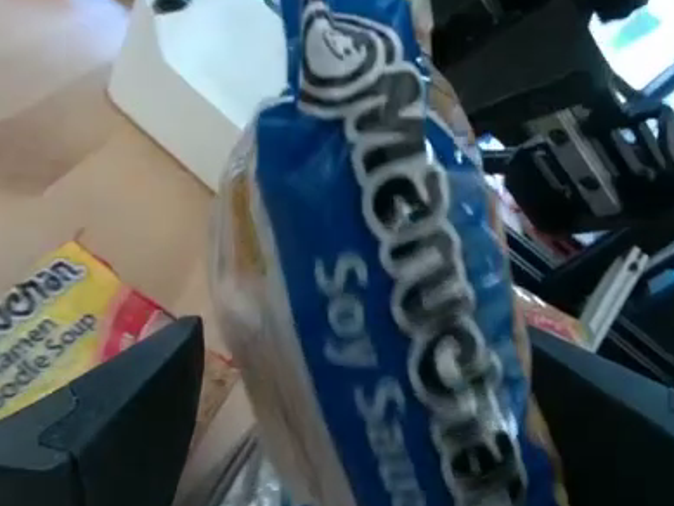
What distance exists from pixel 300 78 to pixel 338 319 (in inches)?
1.09

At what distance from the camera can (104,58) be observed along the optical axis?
0.407m

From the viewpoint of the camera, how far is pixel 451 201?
64 mm

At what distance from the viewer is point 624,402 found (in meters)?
0.073

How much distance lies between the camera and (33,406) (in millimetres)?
66

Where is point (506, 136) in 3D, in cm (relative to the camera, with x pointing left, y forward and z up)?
(-6.0, 20.3, 4.2)

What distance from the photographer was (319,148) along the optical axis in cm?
6.3

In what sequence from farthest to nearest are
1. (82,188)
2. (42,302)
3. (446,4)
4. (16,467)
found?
(82,188)
(42,302)
(446,4)
(16,467)

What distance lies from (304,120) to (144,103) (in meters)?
0.340

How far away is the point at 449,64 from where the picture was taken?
0.484ft

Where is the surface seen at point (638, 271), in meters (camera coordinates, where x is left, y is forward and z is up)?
(-0.297, 0.578, -0.018)

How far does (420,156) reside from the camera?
63 millimetres

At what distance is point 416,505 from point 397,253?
0.095 feet

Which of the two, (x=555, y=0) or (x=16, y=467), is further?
(x=555, y=0)

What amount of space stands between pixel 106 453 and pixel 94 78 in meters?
0.383

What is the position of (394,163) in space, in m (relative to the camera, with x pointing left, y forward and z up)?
(-0.006, 0.062, 0.010)

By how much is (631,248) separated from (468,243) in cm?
57.9

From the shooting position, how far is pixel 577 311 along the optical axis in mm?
596

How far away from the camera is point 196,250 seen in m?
0.345

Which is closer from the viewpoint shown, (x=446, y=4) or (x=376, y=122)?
(x=376, y=122)

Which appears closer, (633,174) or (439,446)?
(439,446)

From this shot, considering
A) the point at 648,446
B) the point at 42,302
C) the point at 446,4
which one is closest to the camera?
the point at 648,446
